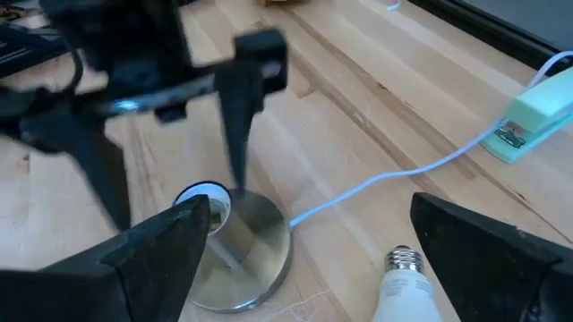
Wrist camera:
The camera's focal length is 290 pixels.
Left or right of the claw is the bulb at 406,304? Use a full sentence.

Compared with the jaws, the bulb at 406,304 is off to the right.

Advance the TCP 5.3 centimetres along its approach direction: would it remain short of the bulb at 406,304? Write 1 for yes and 0 for no.

0

In the robot's wrist image, does the tool tip move up or down to aim at the bulb at 406,304? Use a full sentence.

To face the bulb at 406,304 head-on, the arm should shift in its camera frame down.

